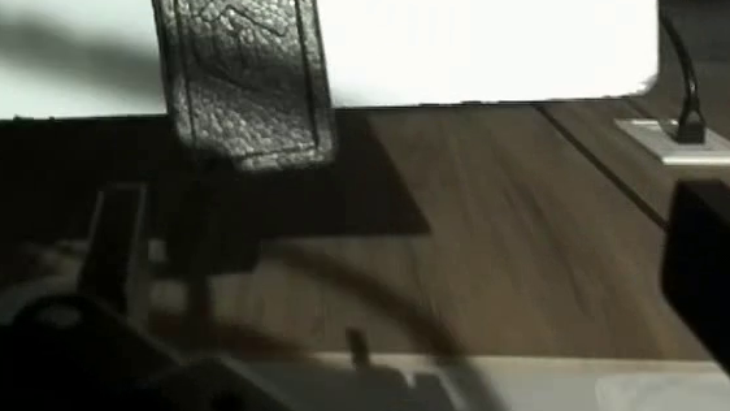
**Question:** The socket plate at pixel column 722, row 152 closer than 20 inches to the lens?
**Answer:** No

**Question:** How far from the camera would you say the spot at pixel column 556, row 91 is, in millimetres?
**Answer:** Approx. 323 millimetres

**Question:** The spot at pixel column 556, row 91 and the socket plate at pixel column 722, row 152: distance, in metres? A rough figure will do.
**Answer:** Approx. 0.62 metres

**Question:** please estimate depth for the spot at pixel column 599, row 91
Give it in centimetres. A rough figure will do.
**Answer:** Approx. 32 centimetres

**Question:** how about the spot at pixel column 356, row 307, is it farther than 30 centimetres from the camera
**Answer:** Yes

